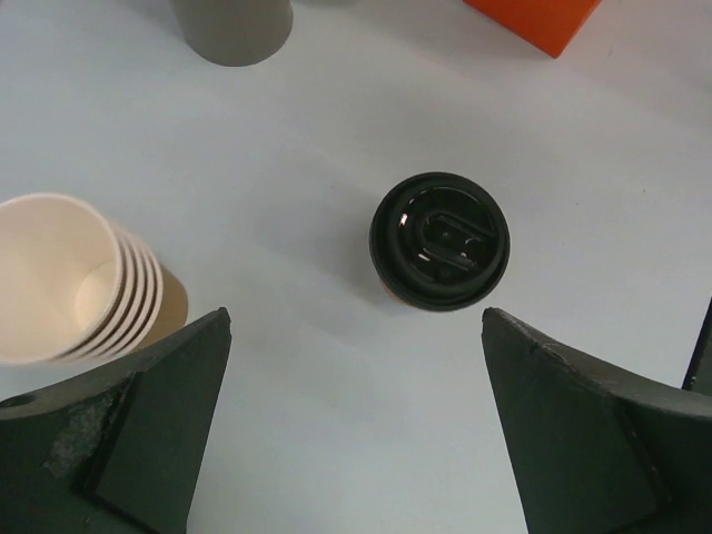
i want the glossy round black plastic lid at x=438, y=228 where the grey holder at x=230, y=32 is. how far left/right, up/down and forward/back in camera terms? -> 15.5 centimeters to the left, then 17.4 centimeters up, then 10.2 centimeters forward
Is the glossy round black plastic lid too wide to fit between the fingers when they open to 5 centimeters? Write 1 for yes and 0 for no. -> 1
